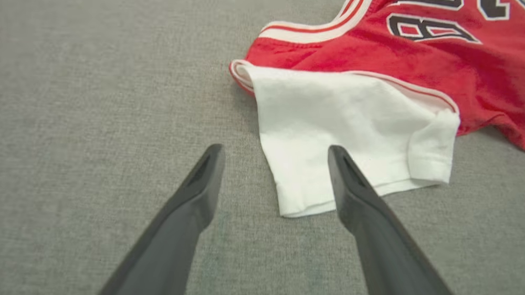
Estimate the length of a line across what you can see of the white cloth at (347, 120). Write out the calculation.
Real size ~ 12.9 cm
Edges: (261, 141), (448, 97)
Size in pixels = sqrt((448 - 261)**2 + (141 - 97)**2) = 192 px
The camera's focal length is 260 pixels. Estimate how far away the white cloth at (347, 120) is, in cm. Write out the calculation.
Depth = focal length * real size / size in pixels = 260 * 12.9 / 192 = 17.5 cm
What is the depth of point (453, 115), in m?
0.162
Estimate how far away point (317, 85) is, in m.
0.152
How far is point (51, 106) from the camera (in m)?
0.159
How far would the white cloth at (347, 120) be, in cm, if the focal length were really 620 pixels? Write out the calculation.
Depth = focal length * real size / size in pixels = 620 * 12.9 / 192 = 41.7 cm
